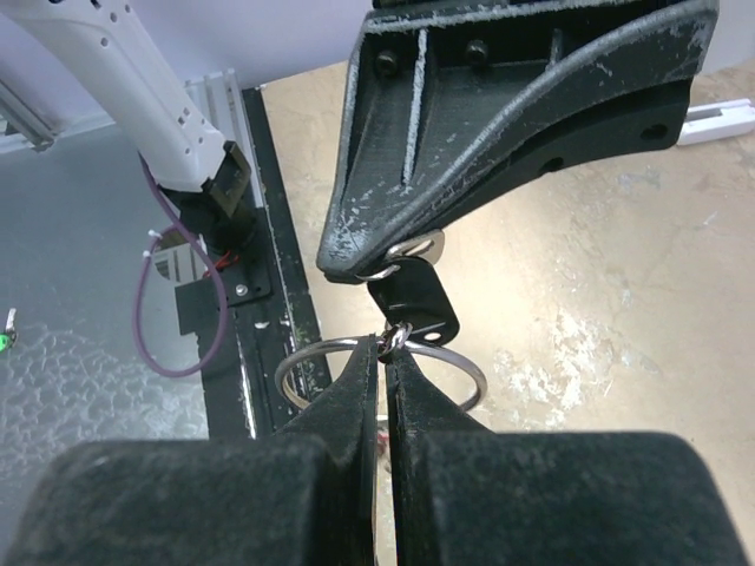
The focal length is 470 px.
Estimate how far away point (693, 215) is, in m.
0.559
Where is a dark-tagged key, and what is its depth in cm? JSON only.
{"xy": [409, 295], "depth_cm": 15.0}
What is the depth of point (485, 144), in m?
0.130
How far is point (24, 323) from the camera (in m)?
0.564
